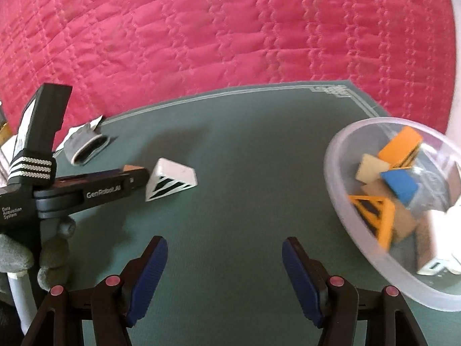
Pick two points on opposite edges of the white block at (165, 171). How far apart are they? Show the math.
True size ≈ 4.1 cm
Edges: (161, 157), (172, 193)
Apparent size = √((172 − 161)² + (193 − 157)²) = 38 px
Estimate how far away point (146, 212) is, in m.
0.201
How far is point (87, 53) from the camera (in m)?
0.366
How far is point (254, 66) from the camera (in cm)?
40.1
